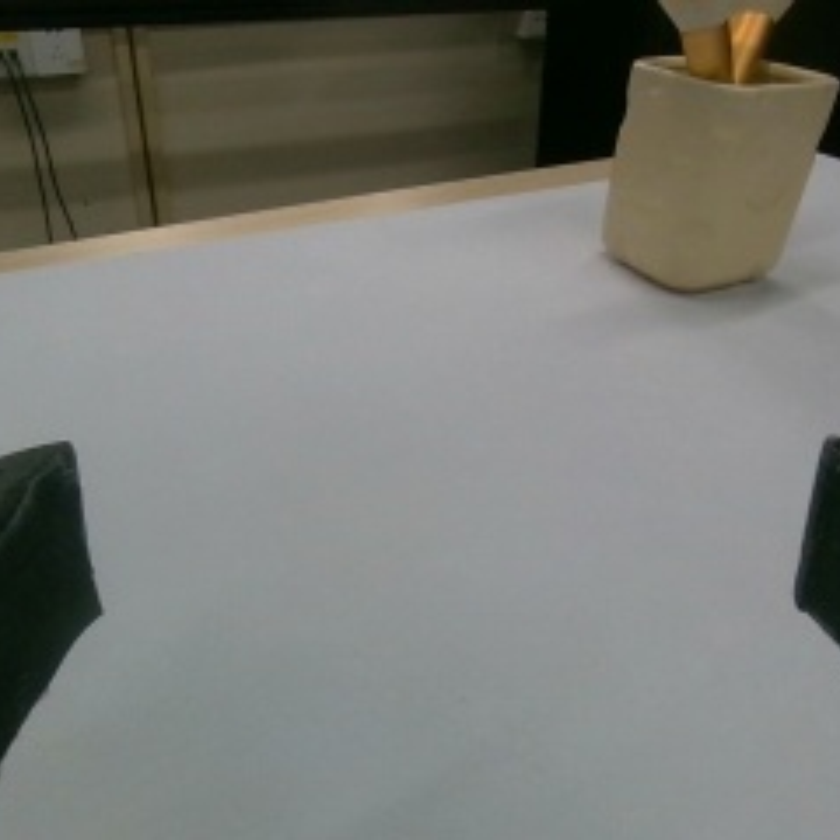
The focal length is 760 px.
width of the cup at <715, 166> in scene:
3.8 in
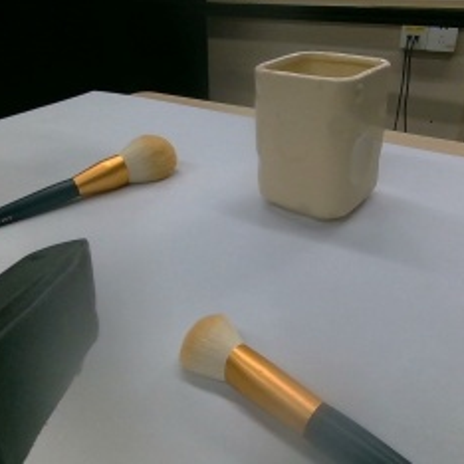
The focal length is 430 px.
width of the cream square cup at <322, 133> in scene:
3.8 in
